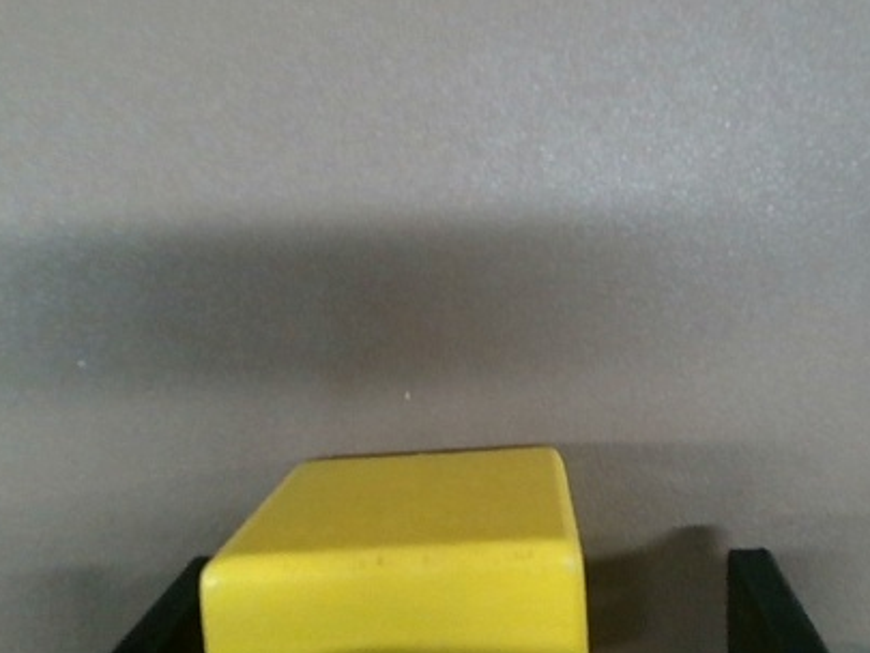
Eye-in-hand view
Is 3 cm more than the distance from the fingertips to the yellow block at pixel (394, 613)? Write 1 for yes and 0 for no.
0

